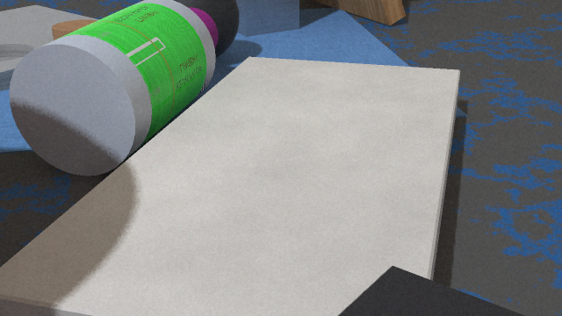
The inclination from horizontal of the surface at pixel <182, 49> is 65 degrees.
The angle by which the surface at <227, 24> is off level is 89 degrees.
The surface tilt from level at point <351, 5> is 69 degrees.
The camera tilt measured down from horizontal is 25 degrees.
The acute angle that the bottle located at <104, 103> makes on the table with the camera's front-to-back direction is 16 degrees.
